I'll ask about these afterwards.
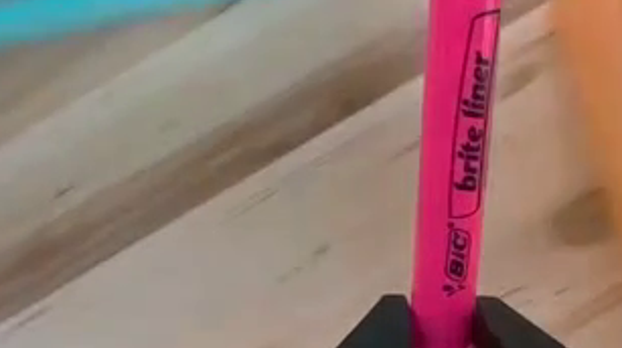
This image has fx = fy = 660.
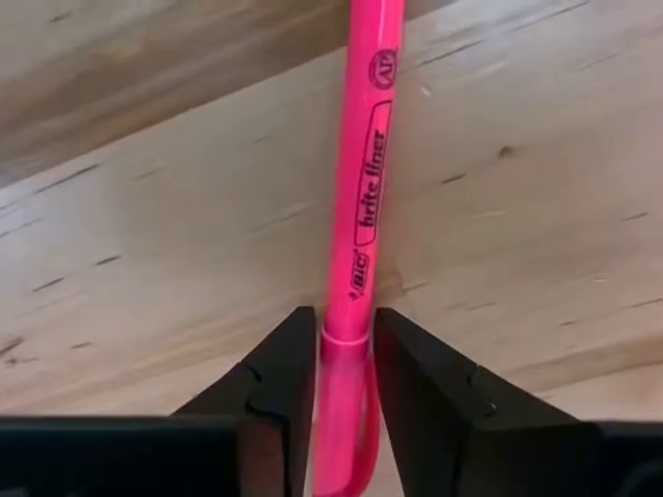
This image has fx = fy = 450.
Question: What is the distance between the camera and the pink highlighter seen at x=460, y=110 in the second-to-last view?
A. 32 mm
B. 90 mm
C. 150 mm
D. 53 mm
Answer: B. 90 mm

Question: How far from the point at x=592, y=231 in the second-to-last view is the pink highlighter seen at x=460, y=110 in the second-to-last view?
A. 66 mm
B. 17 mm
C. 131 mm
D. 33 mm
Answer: C. 131 mm

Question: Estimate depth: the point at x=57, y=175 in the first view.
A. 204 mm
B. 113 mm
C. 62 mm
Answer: A. 204 mm

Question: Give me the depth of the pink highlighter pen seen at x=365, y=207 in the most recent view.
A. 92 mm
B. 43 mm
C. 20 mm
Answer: A. 92 mm

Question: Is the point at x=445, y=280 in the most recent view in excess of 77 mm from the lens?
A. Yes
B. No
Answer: A. Yes

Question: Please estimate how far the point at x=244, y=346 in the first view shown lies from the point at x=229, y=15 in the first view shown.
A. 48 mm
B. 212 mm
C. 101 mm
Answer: C. 101 mm

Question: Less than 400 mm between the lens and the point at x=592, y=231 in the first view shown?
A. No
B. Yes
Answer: B. Yes

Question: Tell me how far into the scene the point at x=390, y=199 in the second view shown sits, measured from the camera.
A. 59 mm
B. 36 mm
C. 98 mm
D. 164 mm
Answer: C. 98 mm

